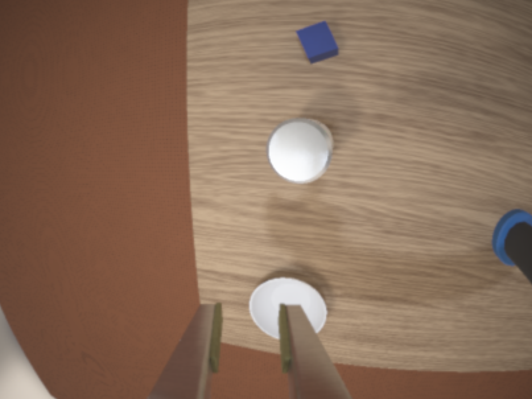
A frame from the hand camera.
> Horizontally speaking, is the bowl located at x=285, y=293 right of the tool tip?
yep
> from the fingertips, is the spot at x=462, y=25 under 70 cm away
yep
> Is the can located at x=300, y=149 on the gripper's right or left side? Use a full sentence.
Relative to the gripper, the can located at x=300, y=149 is on the right.
> Which is closer to your fingertips, the block located at x=317, y=41 or the spot at x=467, y=276? Use a full sentence.
Between the block located at x=317, y=41 and the spot at x=467, y=276, my fingertips are closest to the block located at x=317, y=41.
> The gripper must shift which way to line up with the spot at x=363, y=247, left or right? Use a full sentence.
The lateral correction needed for the spot at x=363, y=247 is to the right.
